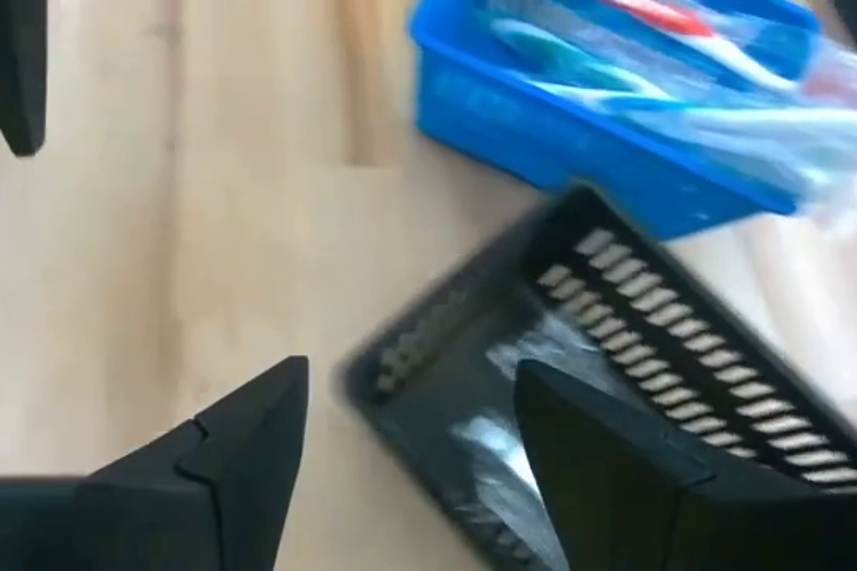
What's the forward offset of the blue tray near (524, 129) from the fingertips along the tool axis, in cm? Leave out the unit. 11.0
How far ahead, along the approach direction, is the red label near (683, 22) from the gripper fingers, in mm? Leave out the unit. 167
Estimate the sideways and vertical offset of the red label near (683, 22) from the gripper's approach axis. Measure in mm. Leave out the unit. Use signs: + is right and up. (+132, +88)
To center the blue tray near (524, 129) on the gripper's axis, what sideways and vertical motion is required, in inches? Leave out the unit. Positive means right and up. (+1.9, +1.7)
